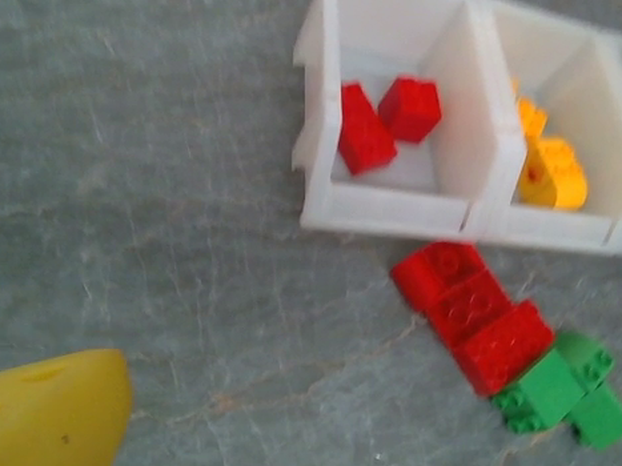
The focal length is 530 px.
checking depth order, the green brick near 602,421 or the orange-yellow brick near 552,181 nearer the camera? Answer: the green brick
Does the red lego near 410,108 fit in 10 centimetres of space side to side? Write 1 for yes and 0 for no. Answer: 1
